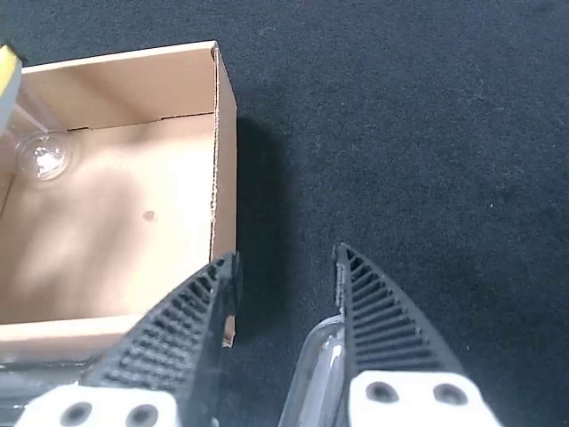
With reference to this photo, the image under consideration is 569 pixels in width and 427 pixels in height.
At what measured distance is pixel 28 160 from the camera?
0.827ft

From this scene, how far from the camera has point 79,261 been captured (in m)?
0.228

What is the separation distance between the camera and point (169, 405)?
77 millimetres

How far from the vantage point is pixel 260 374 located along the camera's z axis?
0.189m

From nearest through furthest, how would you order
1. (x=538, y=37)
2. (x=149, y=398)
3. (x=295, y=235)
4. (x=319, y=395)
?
(x=149, y=398) < (x=319, y=395) < (x=295, y=235) < (x=538, y=37)

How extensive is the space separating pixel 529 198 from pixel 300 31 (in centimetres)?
18.6

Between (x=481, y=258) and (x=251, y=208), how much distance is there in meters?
0.122

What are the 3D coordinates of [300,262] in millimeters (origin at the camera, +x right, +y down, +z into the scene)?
(11, 28, 211)

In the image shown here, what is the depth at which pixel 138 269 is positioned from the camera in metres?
0.221

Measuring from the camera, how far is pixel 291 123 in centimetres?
25.4

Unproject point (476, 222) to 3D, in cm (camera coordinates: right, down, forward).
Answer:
(10.2, 0.7, 20.9)

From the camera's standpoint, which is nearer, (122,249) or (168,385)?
(168,385)

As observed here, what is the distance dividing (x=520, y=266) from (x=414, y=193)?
2.42 inches

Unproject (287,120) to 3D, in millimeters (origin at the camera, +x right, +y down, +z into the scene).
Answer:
(5, -56, 255)

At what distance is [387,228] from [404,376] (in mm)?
139

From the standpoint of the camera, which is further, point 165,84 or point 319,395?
point 165,84

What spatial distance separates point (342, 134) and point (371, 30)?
0.091 meters

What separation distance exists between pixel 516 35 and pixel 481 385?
22.0 cm

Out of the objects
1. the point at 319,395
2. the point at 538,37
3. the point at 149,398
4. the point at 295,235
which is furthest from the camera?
the point at 538,37

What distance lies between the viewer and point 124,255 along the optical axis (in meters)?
0.226

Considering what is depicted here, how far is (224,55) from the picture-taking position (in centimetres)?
28.9

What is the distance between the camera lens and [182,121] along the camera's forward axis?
0.862ft

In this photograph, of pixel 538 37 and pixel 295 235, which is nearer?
pixel 295 235
